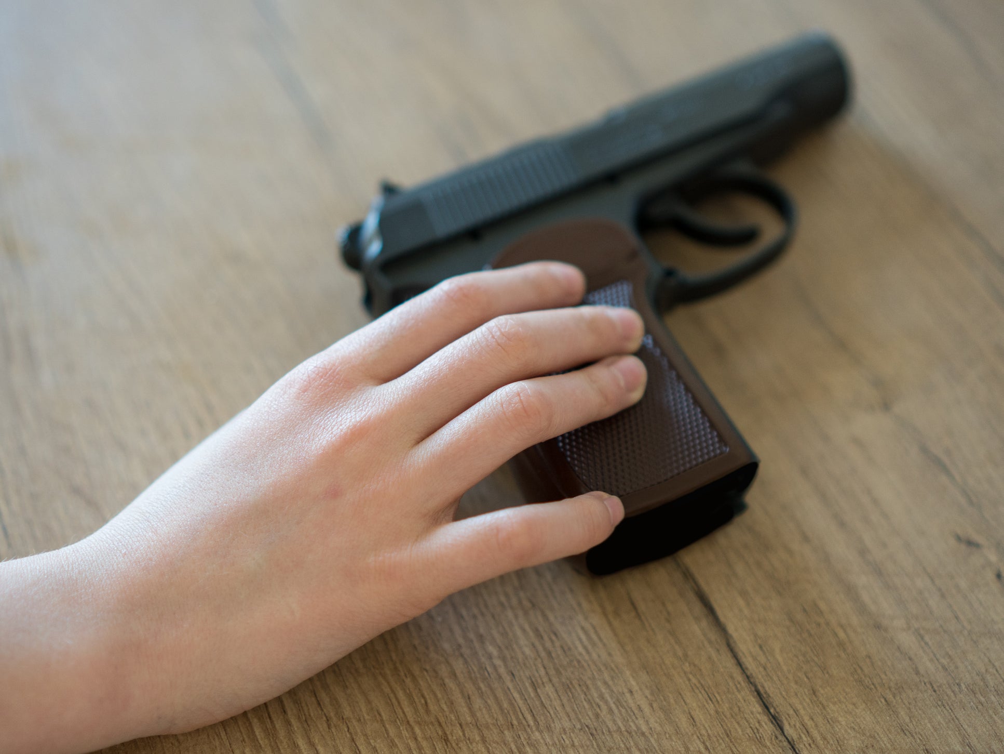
Input: The trigger near (697, 223) and the gun grip: which is further from the camera?
Output: the trigger
Input: Which of these two is further from the camera: the black pistol near (613, 258), the spot at (882, 130)?
Output: the spot at (882, 130)
Input: The spot at (65, 319): more than 13 cm from the lens or not? (yes/no)
Output: yes
Input: What's the camera depth reading for the spot at (836, 238)?
Output: about 27.5 cm
Input: If you stretched a string from the black pistol near (613, 258) straight to the trigger near (697, 223), how long would it be?
Output: about 3.6 cm
